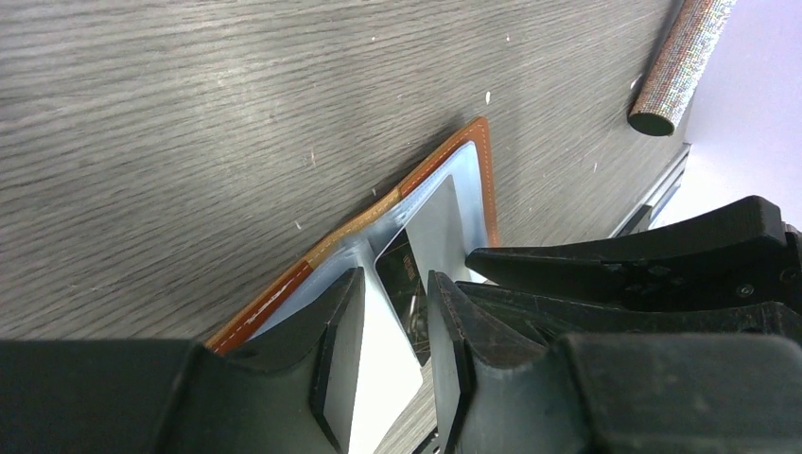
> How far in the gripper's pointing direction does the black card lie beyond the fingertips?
0.015 meters.
